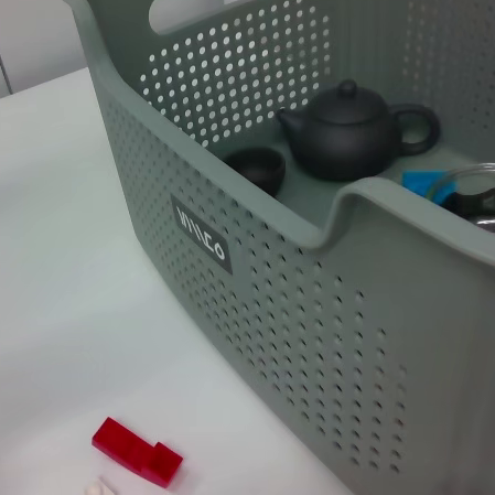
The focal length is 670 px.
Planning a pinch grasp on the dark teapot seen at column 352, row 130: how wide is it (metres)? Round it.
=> ~0.09 metres.
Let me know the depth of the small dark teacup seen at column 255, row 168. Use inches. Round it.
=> ~20 inches.
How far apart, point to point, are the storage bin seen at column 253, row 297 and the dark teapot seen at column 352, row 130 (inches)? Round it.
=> ~9 inches.
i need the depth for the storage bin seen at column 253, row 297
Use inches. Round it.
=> ~12 inches.
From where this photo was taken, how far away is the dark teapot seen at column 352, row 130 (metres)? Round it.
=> ~0.48 metres.
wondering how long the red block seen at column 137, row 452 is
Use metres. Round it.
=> ~0.05 metres.
